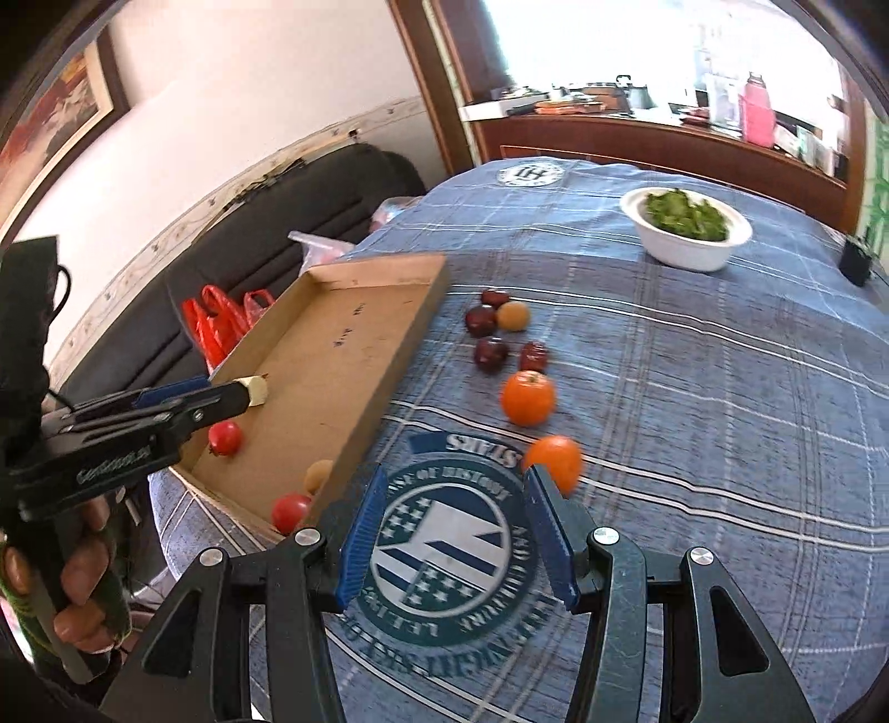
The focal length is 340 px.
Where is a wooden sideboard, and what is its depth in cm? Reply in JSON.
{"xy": [639, 139], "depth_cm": 56.5}
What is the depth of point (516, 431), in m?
0.220
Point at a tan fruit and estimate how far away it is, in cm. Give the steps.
Position in the image: (512, 316)
Edges: (497, 316), (530, 316)
Apparent size = 530 - 497 = 33 px
Actual size: about 2.8 cm
Depth = focal length * actual size / apparent size = 340 * 2.8 / 33 = 28.8 cm
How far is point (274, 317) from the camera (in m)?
0.367
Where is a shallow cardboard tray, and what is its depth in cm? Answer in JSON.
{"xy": [333, 356], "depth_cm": 31.9}
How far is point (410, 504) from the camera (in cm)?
20.4
